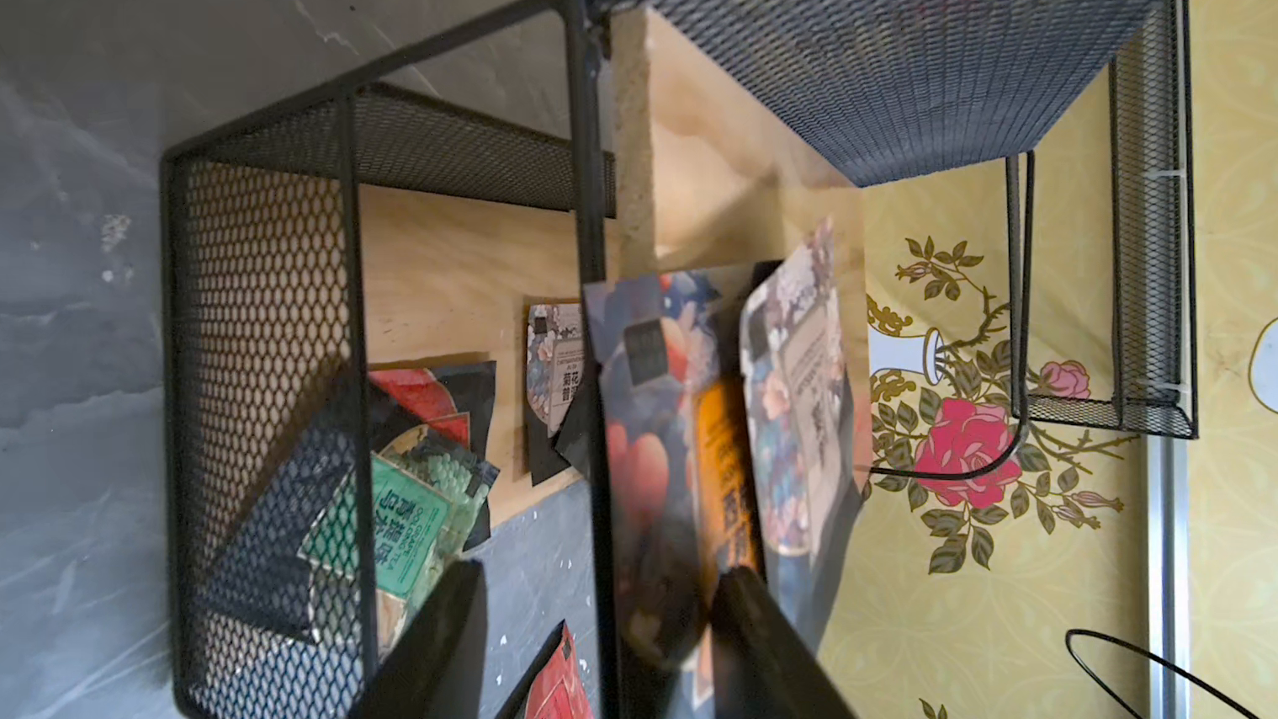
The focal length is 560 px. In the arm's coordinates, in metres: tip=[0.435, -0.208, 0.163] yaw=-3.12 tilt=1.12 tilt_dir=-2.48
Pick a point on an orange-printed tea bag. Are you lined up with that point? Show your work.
Orange-printed tea bag: pixel (658, 452)
Going straight down, the gripper lands at: (588, 594)
Error right in the image ≈ -0.002 m
Error up in the image ≈ 0.024 m
Image right, in the arm's axes = (cos(yaw), sin(yaw)) = (cos(-3.12), sin(-3.12)) = (-1.000, -0.022)
Image up, in the arm's axes = (-sin(yaw), cos(yaw)) = (0.022, -1.000)
Move = error right × image right + error up × image up = -0.002 × (-1.000, -0.022) + 0.024 × (0.022, -1.000) = (0.003, -0.024) m
Target = tip + move = (0.435, -0.208) + (0.003, -0.024) = (0.438, -0.232) m
Length of the move = √(0.003² + (-0.024)²) = 0.024 m
Lined up (within 0.02 m)? 0.024 ≥ 0.02, so no
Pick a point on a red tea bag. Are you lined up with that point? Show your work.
Red tea bag: pixel (443, 397)
Going straight down, the gripper lands at: (588, 594)
Error right in the image ≈ 0.093 m, after correcting for the viewing angle (in raw pixels, the point is left of the landing spot)
Error up in the image ≈ 0.016 m
Image right, in the arm's axes = (cos(yaw), sin(yaw)) = (cos(-3.12), sin(-3.12)) = (-1.000, -0.022)
Image up, in the arm's axes = (-sin(yaw), cos(yaw)) = (0.022, -1.000)
Move = error right × image right + error up × image up = 0.093 × (-1.000, -0.022) + 0.016 × (0.022, -1.000) = (-0.093, -0.018) m
Target = tip + move = (0.435, -0.208) + (-0.093, -0.018) = (0.342, -0.226) m
Length of the move = √((-0.093)² + (-0.018)²) = 0.095 m
Lined up (within 0.02 m)? 0.095 ≥ 0.02, so no
